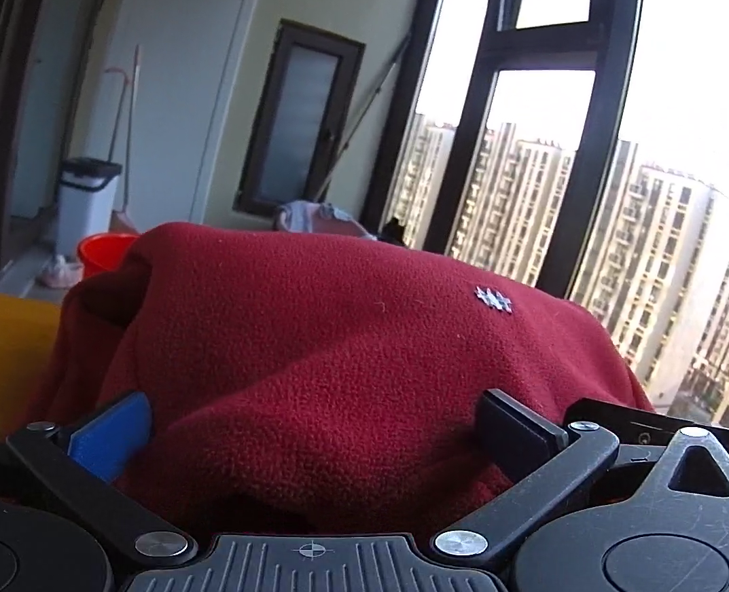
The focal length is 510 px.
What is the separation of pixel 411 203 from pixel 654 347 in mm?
1423

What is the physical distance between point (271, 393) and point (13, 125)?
58.85 inches

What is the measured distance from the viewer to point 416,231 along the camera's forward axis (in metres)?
2.23

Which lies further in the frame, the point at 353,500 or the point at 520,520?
the point at 353,500

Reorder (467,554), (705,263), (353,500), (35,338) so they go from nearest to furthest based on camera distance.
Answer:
1. (467,554)
2. (353,500)
3. (35,338)
4. (705,263)

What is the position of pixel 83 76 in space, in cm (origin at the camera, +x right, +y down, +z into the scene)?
(-123.1, -97.7, 185.2)

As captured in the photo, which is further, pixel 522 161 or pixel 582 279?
pixel 522 161

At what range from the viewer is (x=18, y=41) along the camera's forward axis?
1045 millimetres

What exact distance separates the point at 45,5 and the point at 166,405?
5.060 feet

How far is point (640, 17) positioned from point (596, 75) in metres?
0.23

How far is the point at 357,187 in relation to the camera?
8.312ft

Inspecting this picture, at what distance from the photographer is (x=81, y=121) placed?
1.92 meters

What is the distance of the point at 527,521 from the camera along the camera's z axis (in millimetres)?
69

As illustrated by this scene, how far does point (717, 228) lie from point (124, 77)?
6.820ft

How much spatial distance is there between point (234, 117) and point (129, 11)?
0.72 meters

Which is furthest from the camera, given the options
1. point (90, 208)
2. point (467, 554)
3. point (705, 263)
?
point (90, 208)

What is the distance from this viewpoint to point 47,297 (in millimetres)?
1376

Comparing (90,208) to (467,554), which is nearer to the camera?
(467,554)

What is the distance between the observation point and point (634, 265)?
1.18 meters

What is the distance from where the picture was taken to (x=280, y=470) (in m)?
0.11

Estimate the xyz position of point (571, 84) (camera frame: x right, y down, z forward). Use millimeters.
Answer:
(674, -655, 1420)

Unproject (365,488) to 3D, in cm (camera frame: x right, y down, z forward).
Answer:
(0.1, 4.6, 11.5)

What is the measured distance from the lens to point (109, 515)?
6.4 centimetres
